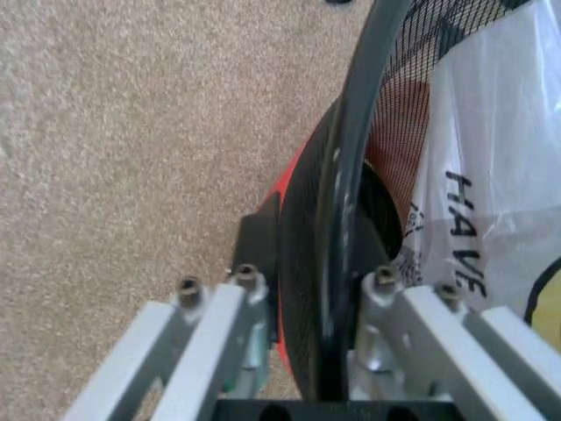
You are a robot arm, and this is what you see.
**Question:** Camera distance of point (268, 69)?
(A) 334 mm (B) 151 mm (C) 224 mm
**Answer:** A

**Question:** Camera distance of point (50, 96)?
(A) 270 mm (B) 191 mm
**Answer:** A

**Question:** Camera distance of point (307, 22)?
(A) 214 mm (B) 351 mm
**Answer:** B

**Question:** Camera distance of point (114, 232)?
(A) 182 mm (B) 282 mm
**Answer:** B

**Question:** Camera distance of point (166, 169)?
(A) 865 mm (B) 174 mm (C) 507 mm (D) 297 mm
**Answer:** D

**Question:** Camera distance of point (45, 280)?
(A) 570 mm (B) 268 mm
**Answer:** B

